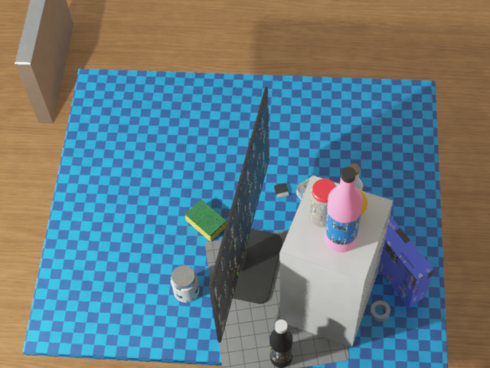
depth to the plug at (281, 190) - 2.7 m
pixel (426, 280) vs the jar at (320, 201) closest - the jar at (320, 201)
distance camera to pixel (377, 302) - 2.5 m
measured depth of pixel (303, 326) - 2.5 m
